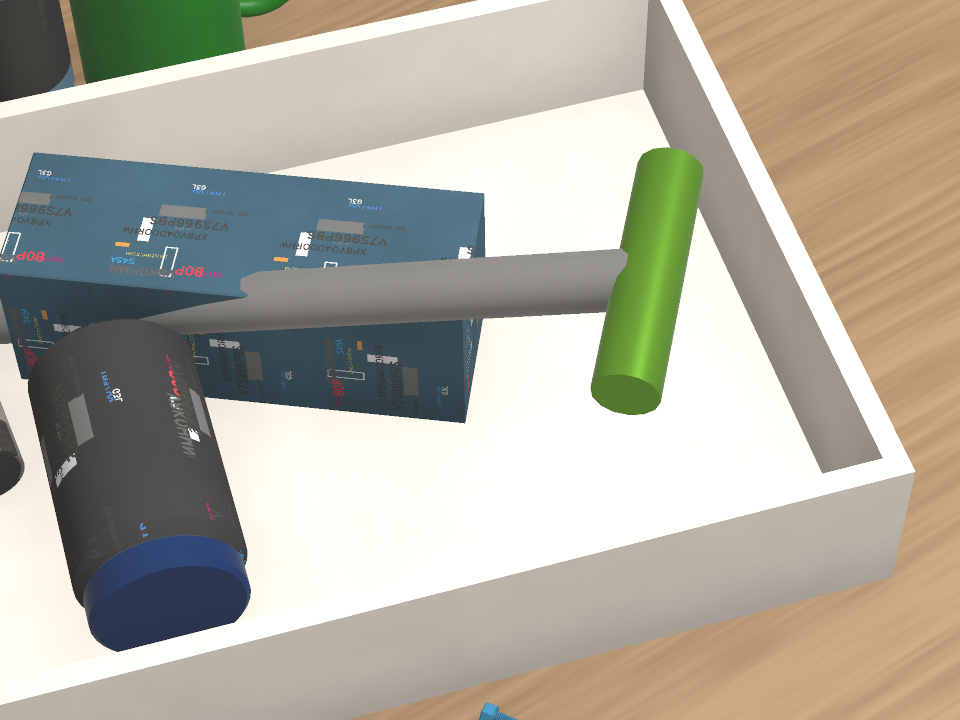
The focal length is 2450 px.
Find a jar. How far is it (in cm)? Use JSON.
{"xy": [138, 484], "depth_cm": 95.1}
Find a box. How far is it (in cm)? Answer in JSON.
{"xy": [222, 236], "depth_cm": 102.3}
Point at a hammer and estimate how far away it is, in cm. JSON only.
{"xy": [507, 289], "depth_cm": 95.9}
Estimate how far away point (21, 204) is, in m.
1.04
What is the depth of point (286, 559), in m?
1.01
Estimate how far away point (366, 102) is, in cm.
112.7
